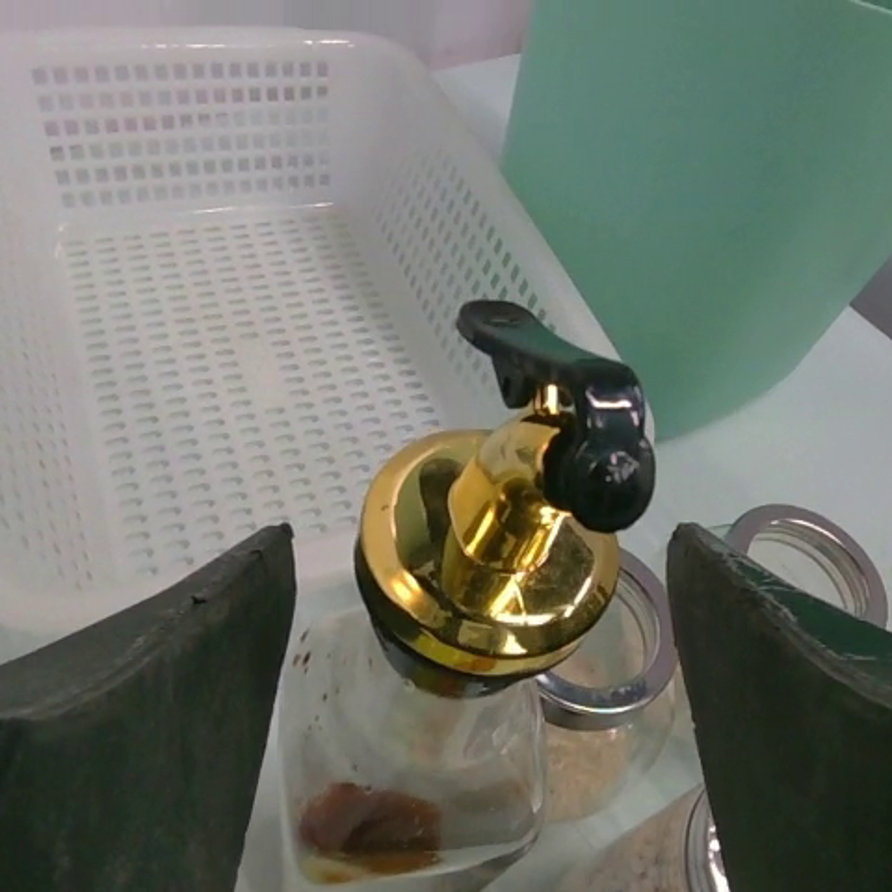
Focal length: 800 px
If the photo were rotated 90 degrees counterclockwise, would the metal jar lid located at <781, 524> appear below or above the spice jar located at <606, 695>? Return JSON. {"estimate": "above"}
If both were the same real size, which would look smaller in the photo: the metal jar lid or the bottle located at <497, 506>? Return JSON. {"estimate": "the metal jar lid"}
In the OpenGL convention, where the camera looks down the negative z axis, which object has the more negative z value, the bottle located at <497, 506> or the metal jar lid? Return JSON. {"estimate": "the metal jar lid"}
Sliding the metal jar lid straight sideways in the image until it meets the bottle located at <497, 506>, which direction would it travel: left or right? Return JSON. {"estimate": "left"}
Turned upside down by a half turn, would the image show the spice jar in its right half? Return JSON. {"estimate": "no"}
